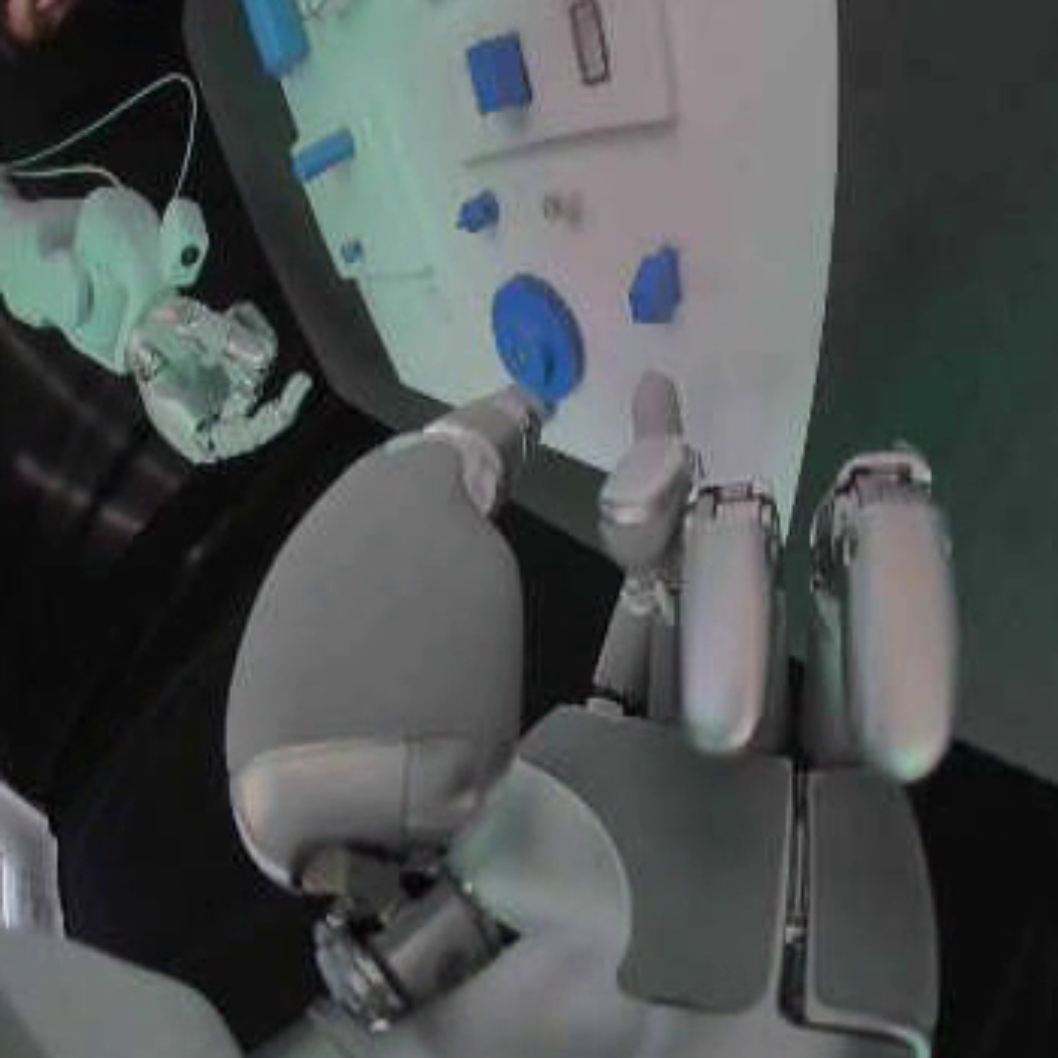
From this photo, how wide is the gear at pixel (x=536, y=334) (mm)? 58
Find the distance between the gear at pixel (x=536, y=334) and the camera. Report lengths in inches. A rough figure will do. 8
